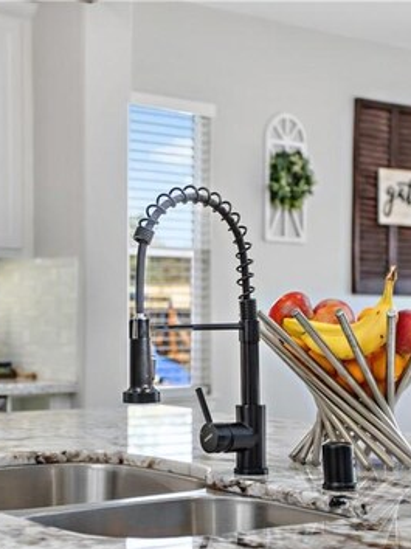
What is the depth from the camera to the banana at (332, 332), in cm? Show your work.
Opposite edges: (282, 327), (396, 275)
Physical size across the view ~ 20.2 cm
Apparent size = sqrt((396 - 282)**2 + (327 - 275)**2) = 125 px
Focal length ~ 1010 px
Distance from the camera = focal length * physical size / apparent size = 1010 * 20.2 / 125 = 163.2 cm
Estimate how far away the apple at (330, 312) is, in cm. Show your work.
Opposite edges: (311, 316), (355, 316)
Physical size across the view ~ 7.2 cm
Apparent size = 355 - 311 = 44 px
Distance from the camera = focal length * physical size / apparent size = 1010 * 7.2 / 44 = 165.3 cm
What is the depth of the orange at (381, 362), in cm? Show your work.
Opposite edges: (368, 361), (407, 361)
Physical size across the view ~ 6.3 cm
Apparent size = 407 - 368 = 39 px
Distance from the camera = focal length * physical size / apparent size = 1010 * 6.3 / 39 = 163.2 cm
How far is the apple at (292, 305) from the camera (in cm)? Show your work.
Opposite edges: (268, 313), (310, 302)
Physical size across the view ~ 7.2 cm
Apparent size = sqrt((310 - 268)**2 + (313 - 302)**2) = 43 px
Distance from the camera = focal length * physical size / apparent size = 1010 * 7.2 / 43 = 169.1 cm
